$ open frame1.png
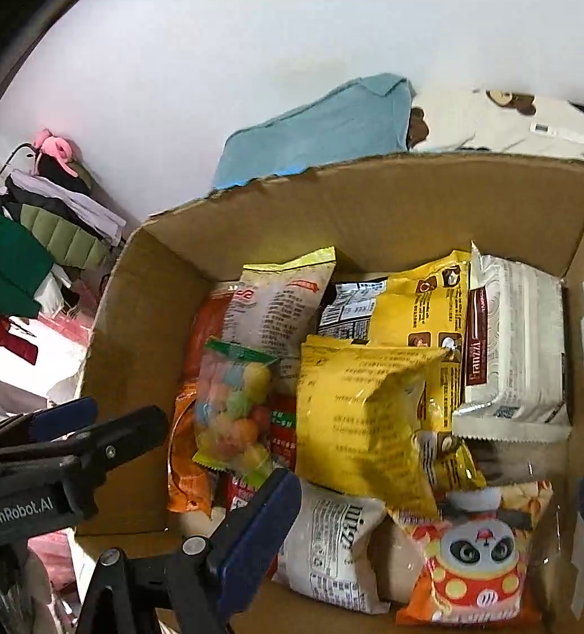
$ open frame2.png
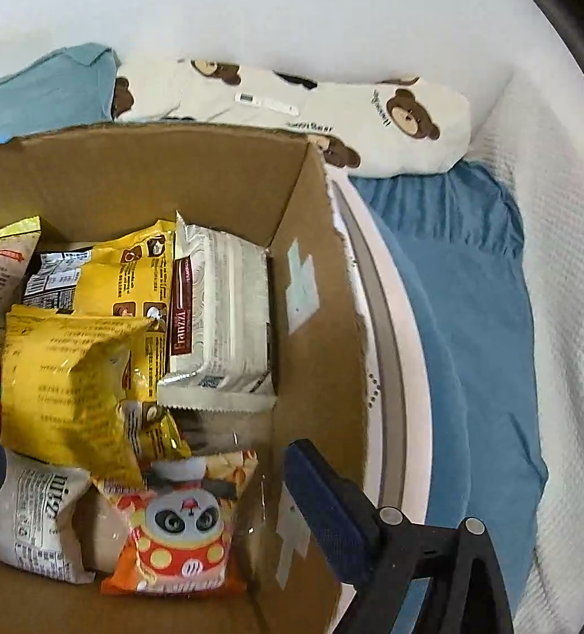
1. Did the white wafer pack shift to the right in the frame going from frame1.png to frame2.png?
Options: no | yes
no
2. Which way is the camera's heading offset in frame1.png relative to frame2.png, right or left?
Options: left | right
left
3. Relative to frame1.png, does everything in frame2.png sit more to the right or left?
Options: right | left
left
